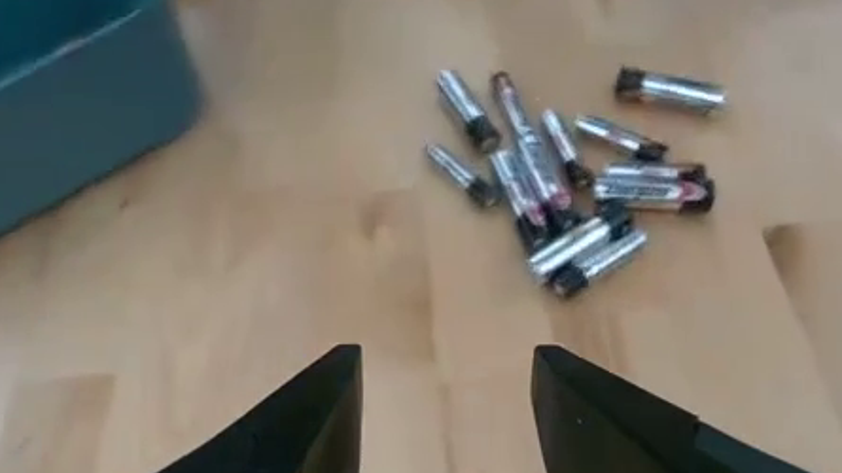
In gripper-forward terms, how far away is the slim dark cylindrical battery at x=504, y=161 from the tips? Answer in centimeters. 18.3 centimetres.
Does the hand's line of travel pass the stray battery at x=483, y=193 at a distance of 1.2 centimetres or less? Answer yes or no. No.
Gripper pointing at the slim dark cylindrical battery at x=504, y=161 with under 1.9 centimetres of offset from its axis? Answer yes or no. No.
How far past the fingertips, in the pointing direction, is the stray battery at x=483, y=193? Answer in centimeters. 17.6 centimetres.
